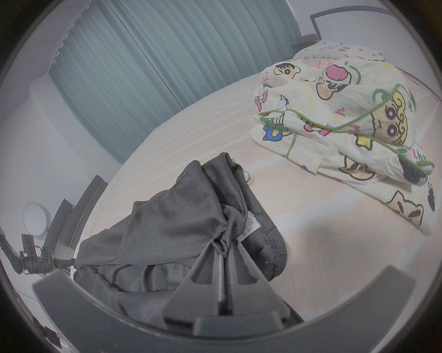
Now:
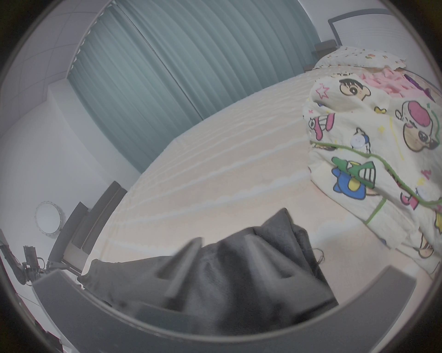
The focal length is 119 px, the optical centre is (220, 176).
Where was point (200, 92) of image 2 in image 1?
[181, 83]
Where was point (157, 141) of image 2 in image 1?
[138, 133]
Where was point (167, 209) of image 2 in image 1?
[147, 179]
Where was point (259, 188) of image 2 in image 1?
[215, 149]
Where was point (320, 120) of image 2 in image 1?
[259, 96]
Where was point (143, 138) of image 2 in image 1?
[124, 130]
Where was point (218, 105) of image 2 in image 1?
[199, 95]
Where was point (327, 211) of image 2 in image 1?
[258, 155]
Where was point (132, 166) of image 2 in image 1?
[113, 159]
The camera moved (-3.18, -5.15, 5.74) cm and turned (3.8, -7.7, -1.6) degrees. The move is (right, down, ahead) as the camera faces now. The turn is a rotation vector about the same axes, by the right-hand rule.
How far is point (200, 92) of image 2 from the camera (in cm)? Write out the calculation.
Same point in image 1: (181, 83)
Lens distortion: too large to triangulate
Estimated depth ≈ 115.7 cm
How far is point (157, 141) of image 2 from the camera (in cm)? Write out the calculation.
Same point in image 1: (138, 133)
Lens distortion: too large to triangulate
Estimated depth ≈ 168.4 cm
